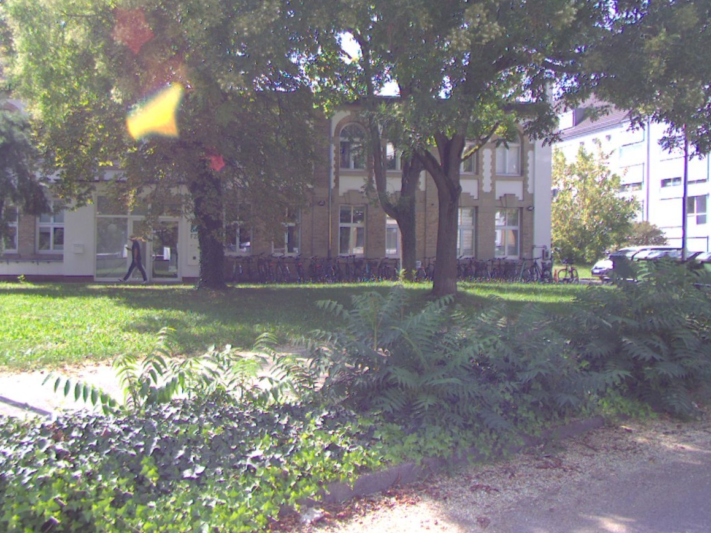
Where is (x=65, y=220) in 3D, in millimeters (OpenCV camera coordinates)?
(-11013, -1654, 21661)

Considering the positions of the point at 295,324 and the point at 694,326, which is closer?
the point at 694,326

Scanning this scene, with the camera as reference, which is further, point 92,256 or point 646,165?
point 646,165

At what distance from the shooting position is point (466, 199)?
27.7 metres

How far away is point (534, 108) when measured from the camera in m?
10.2

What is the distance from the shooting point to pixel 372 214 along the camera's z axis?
26660mm

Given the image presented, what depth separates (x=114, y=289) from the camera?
605 inches

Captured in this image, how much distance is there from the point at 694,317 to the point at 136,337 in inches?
254

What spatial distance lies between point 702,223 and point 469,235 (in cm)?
3005

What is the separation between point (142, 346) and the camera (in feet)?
24.5

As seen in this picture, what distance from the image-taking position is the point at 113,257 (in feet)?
78.5

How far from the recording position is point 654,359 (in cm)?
560

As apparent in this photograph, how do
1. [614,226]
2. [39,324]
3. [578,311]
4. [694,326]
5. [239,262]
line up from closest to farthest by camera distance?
[578,311] → [694,326] → [39,324] → [239,262] → [614,226]

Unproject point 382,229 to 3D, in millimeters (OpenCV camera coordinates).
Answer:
(1124, -1592, 27173)

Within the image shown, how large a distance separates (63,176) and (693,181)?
48.0 metres

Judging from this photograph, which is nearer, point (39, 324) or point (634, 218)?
point (39, 324)

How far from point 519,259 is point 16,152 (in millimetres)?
19586

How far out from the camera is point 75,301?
494 inches

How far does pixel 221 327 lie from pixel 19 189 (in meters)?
11.3

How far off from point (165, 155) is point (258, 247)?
12.5 m

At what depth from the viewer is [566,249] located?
44.9 m

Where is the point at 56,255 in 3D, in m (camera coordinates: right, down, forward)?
(-11.69, -0.40, 22.26)

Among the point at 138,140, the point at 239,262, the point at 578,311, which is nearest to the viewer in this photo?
the point at 578,311
